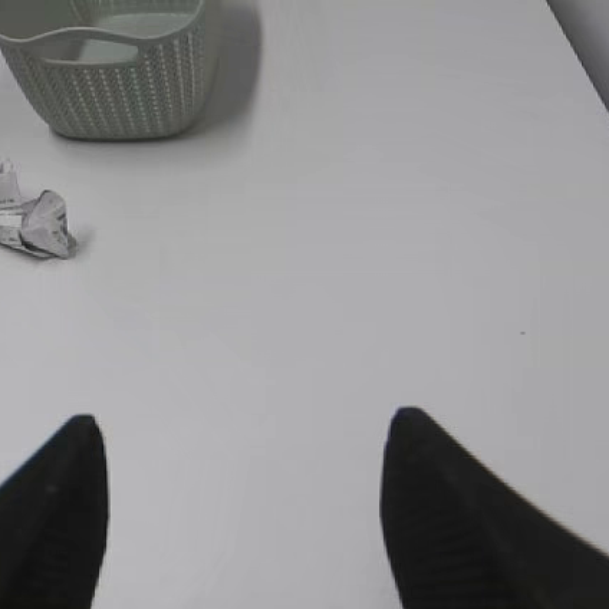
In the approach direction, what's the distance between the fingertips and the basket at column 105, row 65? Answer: The fingertips would come level with the basket after a forward move of 39.9 centimetres.
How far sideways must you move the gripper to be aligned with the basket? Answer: The left-right offset of the basket with respect to the end effector is 8.6 centimetres left.
